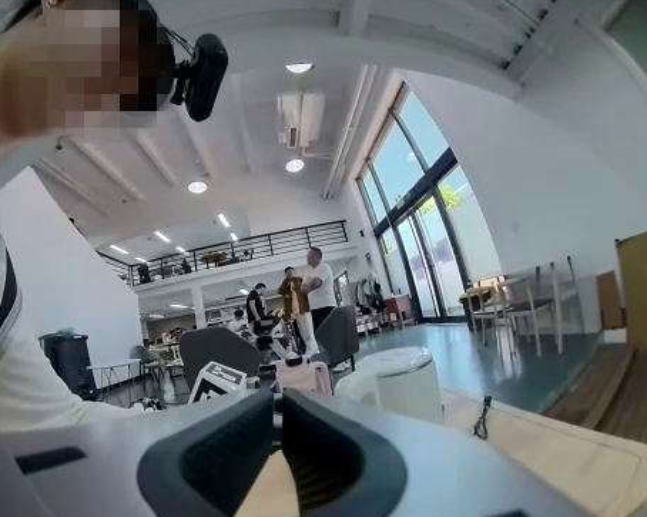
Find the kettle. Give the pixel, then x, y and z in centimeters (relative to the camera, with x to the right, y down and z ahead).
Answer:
(394, 380), at (11.1, 17.7, 29.2)

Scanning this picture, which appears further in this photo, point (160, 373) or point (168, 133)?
point (168, 133)

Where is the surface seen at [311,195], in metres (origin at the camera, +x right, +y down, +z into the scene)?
(-0.360, -2.071, 7.063)

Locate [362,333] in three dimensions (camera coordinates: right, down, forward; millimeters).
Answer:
(1030, 1876, 5287)

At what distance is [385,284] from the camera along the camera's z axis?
237.14 inches

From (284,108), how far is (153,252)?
575.6 cm

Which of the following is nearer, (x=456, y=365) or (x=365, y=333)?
(x=456, y=365)

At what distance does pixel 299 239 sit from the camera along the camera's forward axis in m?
6.687

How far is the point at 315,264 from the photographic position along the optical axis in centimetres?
338.5

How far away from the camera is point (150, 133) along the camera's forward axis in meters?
4.033

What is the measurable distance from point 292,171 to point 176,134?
11.606 feet

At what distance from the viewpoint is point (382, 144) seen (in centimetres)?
525.7

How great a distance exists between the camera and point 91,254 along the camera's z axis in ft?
8.538

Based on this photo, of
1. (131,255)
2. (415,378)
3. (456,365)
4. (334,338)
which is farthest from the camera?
(131,255)

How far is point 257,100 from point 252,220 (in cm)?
332.9

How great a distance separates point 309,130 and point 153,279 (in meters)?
6.498

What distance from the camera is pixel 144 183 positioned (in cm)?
512.8

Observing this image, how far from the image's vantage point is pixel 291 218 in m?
6.727
